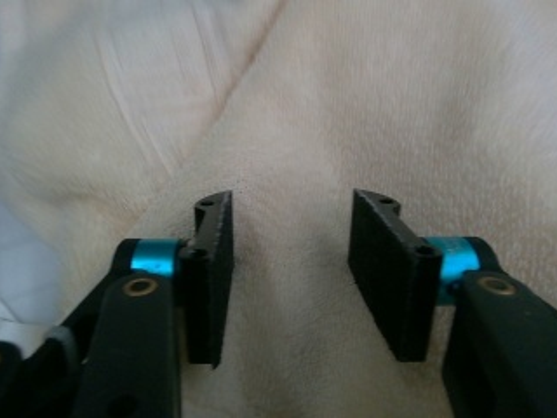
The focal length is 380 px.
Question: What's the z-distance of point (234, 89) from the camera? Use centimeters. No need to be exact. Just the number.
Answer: 16

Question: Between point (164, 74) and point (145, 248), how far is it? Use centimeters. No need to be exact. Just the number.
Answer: 11

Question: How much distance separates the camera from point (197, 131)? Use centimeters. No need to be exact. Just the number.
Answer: 16

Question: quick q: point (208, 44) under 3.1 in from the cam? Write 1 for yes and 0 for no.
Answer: 0

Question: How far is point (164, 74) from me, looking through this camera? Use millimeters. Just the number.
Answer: 165

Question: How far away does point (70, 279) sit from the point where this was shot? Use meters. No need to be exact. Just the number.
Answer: 0.12

